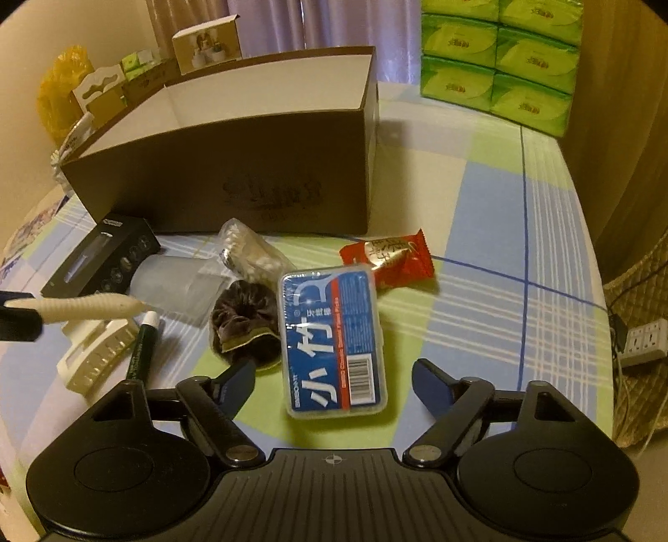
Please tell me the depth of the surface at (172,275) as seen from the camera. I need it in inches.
9.1
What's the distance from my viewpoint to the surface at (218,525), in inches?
1.4
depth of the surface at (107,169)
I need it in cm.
23.3
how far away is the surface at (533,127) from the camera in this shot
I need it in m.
0.385
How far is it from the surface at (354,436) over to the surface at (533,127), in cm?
52.0
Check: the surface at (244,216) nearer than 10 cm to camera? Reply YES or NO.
NO
